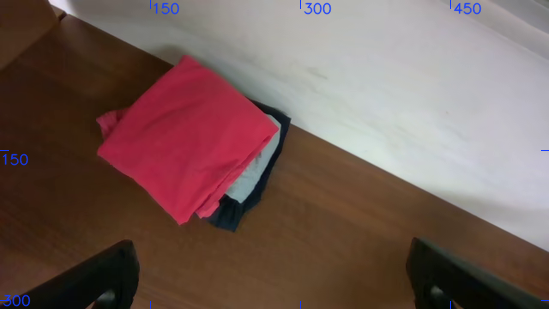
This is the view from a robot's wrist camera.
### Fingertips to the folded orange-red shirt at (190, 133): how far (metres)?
The fingertips are 0.385m from the folded orange-red shirt at (190, 133).

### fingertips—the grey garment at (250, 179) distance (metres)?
I estimate 0.387m.

